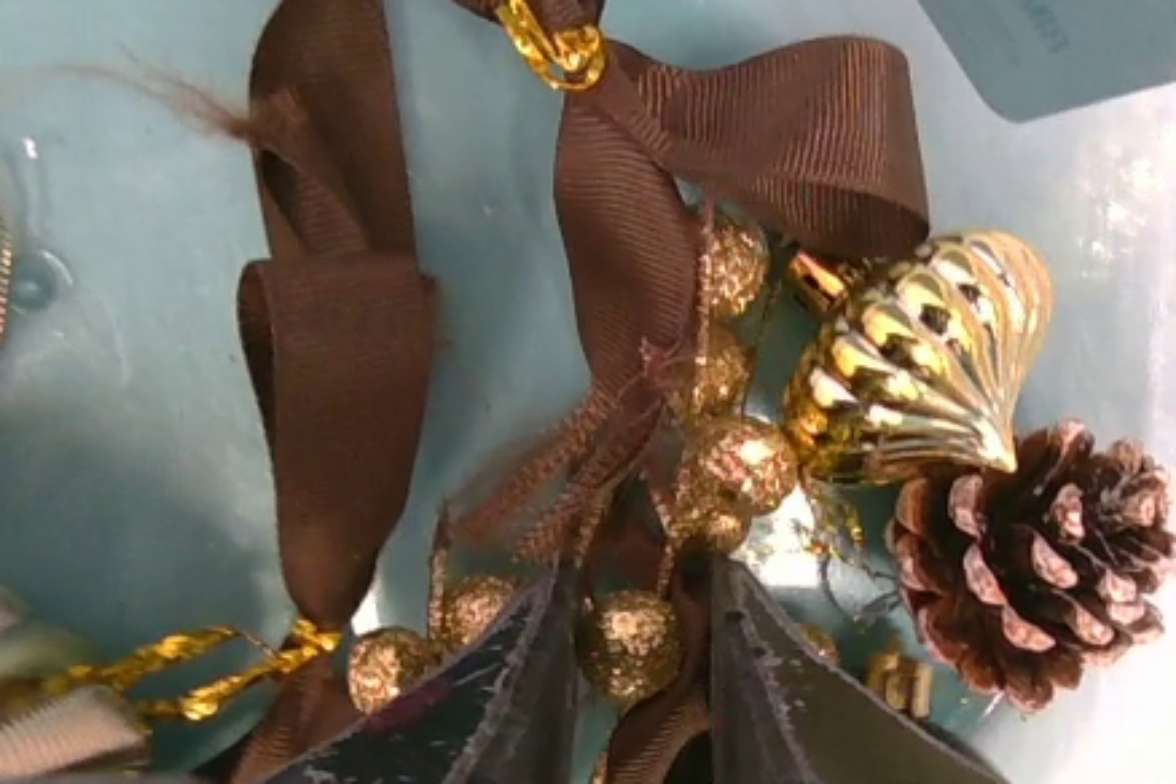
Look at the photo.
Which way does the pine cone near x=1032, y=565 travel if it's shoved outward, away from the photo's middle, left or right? right
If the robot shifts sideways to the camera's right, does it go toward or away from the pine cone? toward
